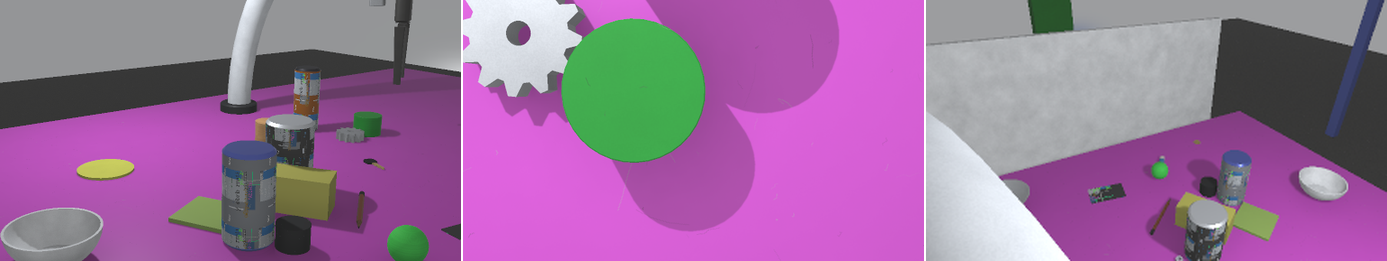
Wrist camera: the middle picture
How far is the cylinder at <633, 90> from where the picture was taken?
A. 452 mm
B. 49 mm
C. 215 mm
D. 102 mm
C. 215 mm

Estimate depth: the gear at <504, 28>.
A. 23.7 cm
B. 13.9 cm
A. 23.7 cm

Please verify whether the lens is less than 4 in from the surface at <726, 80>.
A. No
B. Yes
A. No

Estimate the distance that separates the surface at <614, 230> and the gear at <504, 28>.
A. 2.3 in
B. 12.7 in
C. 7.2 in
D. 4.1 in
D. 4.1 in

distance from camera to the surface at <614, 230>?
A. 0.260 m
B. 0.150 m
A. 0.260 m

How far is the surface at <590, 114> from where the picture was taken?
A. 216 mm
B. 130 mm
A. 216 mm

